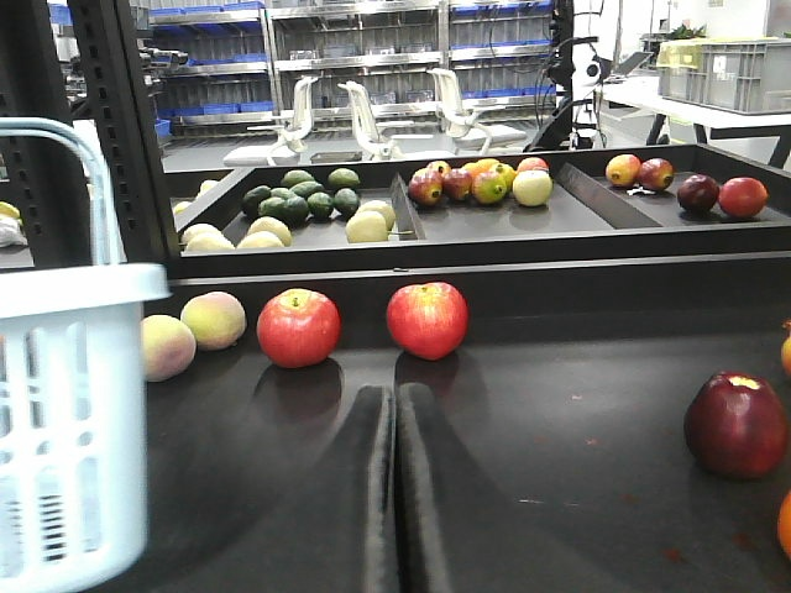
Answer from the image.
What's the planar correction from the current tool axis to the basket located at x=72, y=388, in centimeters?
Left 16.2 centimeters and down 9.6 centimeters
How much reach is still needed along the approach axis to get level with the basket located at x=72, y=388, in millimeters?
176 millimeters
